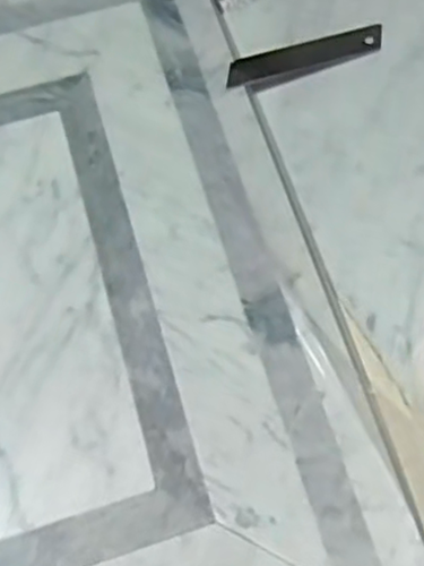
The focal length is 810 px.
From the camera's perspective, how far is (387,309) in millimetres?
404

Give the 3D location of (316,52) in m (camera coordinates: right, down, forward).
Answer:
(0.060, -0.133, 0.452)

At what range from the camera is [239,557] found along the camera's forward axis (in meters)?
0.355

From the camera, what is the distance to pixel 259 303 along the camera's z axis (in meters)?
0.393

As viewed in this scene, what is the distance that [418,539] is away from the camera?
13.95 inches

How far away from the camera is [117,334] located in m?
0.389

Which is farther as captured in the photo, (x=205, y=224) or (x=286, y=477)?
(x=205, y=224)

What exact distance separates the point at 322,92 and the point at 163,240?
0.130 m

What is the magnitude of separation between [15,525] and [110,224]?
14.2 cm

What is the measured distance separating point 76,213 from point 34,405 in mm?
96

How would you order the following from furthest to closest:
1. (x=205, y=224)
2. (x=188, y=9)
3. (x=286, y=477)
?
(x=188, y=9) → (x=205, y=224) → (x=286, y=477)

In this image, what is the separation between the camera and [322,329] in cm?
38.8

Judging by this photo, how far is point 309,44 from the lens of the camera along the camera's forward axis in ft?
1.487

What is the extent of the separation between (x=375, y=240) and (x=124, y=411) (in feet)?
0.499

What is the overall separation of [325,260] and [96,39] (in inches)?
7.13

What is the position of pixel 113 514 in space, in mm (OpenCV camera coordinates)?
(-42, 96, 361)

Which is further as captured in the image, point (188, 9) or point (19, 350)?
point (188, 9)

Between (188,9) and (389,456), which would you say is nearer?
(389,456)

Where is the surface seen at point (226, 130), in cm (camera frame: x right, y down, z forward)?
(0.8, -8.1, 42.3)

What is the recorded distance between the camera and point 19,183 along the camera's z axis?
16.39 inches

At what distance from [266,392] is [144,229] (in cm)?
10.1

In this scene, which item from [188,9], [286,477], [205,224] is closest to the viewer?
[286,477]

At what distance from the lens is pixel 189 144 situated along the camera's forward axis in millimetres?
422
